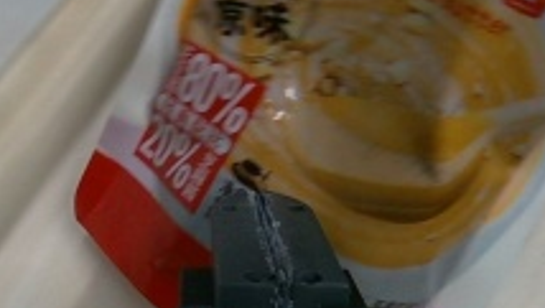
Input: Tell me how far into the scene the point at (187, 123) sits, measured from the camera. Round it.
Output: 5 inches
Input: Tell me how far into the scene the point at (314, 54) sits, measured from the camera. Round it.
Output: 5 inches
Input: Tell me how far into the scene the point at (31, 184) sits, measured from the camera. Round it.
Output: 6 inches
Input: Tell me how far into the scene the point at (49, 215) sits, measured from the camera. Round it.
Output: 5 inches
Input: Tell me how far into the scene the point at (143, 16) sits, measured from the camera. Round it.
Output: 7 inches
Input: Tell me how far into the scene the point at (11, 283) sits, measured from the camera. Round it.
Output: 5 inches
